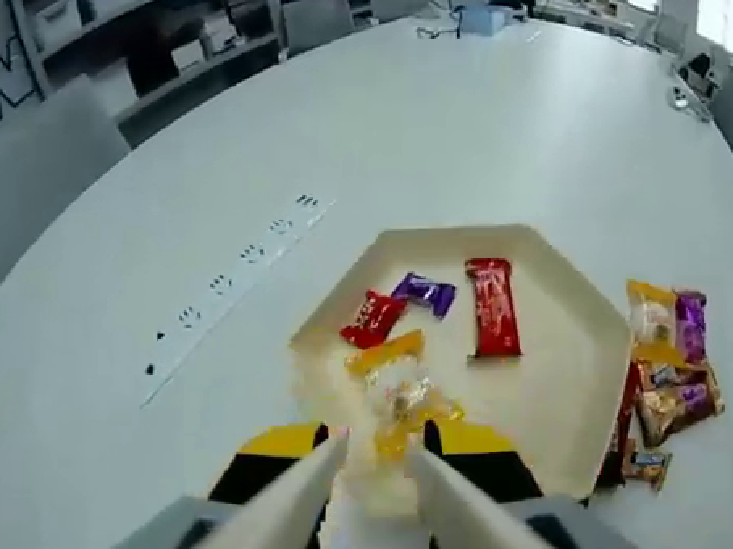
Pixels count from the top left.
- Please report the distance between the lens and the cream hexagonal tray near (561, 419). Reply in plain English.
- The distance between the lens and the cream hexagonal tray near (561, 419) is 0.166 m.
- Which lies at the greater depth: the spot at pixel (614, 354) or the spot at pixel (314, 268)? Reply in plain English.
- Given the spot at pixel (614, 354) and the spot at pixel (314, 268), the farther one from the lens is the spot at pixel (314, 268).
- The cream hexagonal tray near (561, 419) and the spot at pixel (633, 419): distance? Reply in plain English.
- The cream hexagonal tray near (561, 419) and the spot at pixel (633, 419) are 0.059 m apart.
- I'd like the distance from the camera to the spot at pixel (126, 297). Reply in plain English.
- Looking through the camera, the spot at pixel (126, 297) is about 0.298 m away.
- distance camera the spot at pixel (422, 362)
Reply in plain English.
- From the viewpoint of this photo, the spot at pixel (422, 362) is 0.209 m away.
